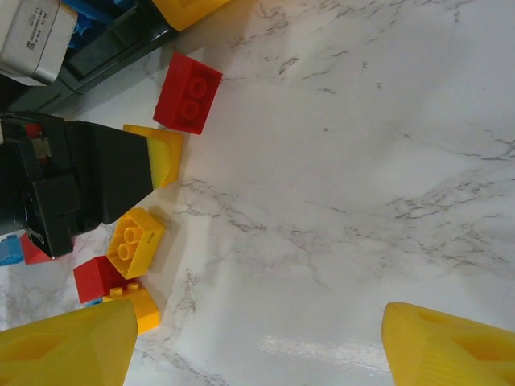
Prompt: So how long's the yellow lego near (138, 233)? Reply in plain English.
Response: Lengthwise, the yellow lego near (138, 233) comes in at around 5.4 centimetres.

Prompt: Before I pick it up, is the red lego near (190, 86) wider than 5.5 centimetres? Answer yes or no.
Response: No

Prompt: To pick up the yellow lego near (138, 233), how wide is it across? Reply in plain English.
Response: Width-wise, the yellow lego near (138, 233) comes in at 3.7 centimetres.

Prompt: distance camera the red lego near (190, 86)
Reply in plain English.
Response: The z-distance from the camera to the red lego near (190, 86) is 21.1 centimetres.

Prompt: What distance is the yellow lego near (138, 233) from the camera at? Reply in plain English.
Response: The depth at the yellow lego near (138, 233) is 25.0 centimetres.

